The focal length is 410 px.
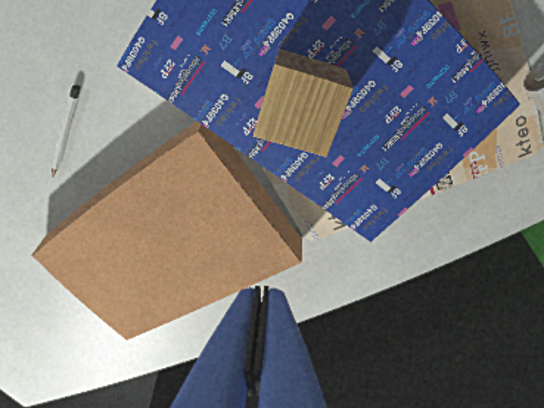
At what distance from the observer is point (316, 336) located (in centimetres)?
77.6

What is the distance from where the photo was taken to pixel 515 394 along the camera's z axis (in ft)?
1.511

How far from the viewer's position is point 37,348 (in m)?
0.475

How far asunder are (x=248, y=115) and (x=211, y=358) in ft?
0.652

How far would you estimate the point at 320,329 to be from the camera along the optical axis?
0.786 metres

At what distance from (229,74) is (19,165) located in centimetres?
22.2

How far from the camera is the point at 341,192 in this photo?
28.2 centimetres

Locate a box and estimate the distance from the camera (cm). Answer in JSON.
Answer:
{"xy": [171, 236], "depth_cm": 31.4}

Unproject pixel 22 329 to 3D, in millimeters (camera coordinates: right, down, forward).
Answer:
(-331, 158, 455)

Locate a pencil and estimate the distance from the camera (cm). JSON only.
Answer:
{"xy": [65, 127], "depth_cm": 29.5}

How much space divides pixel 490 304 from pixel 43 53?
2.279ft

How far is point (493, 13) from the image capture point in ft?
0.766

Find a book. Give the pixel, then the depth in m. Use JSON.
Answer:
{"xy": [342, 25], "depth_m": 0.222}

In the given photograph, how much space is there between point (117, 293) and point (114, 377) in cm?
21.6

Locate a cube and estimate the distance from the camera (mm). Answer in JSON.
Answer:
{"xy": [304, 103], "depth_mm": 207}

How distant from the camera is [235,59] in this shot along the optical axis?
0.237m

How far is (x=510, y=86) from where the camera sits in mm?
260

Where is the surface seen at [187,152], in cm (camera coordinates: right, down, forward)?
(-5.7, -3.5, 27.5)
